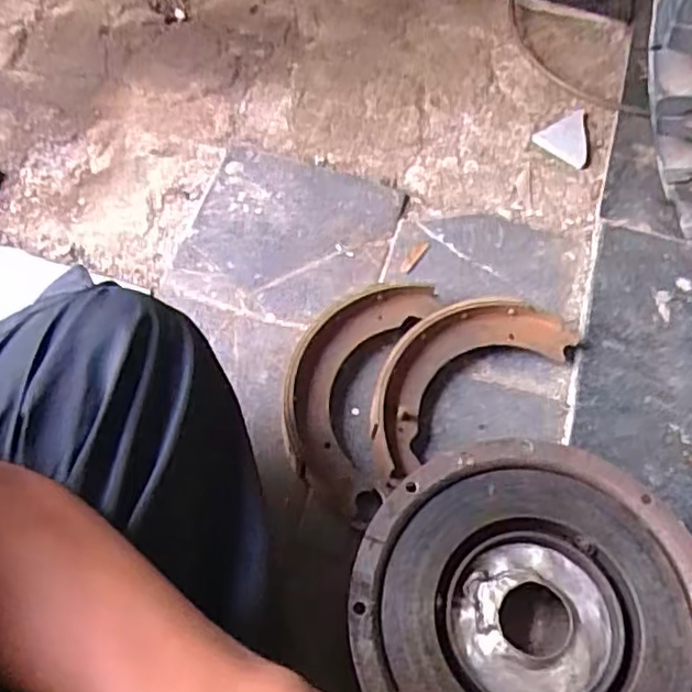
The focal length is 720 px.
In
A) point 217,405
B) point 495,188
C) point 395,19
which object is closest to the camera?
point 217,405

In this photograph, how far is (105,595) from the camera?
26.3 cm

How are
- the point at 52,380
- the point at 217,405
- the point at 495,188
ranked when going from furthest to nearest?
the point at 495,188
the point at 217,405
the point at 52,380

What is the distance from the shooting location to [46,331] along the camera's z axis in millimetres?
424

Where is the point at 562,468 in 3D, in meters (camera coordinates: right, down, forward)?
(0.168, 0.095, 0.553)

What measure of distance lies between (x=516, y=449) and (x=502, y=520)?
0.057 m

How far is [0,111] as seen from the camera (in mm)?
780

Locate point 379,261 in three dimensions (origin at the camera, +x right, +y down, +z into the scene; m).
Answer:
(0.033, -0.084, 0.730)

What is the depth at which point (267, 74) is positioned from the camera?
83.7cm

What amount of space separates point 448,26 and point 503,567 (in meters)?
0.646

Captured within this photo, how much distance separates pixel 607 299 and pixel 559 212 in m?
0.121

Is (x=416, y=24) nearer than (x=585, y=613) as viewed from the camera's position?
No

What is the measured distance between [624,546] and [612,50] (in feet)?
2.030

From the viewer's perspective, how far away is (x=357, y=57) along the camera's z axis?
0.839m

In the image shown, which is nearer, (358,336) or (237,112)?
(358,336)

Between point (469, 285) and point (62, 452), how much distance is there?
0.447 m

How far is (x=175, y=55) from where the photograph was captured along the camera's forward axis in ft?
2.773

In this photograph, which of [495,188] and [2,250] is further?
[495,188]

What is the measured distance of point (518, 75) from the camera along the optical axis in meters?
0.861

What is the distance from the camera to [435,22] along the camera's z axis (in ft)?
2.882

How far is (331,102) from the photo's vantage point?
2.690 ft

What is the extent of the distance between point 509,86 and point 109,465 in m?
0.639

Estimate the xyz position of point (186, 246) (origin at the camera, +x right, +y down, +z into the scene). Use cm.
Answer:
(-15.7, -9.7, 71.7)
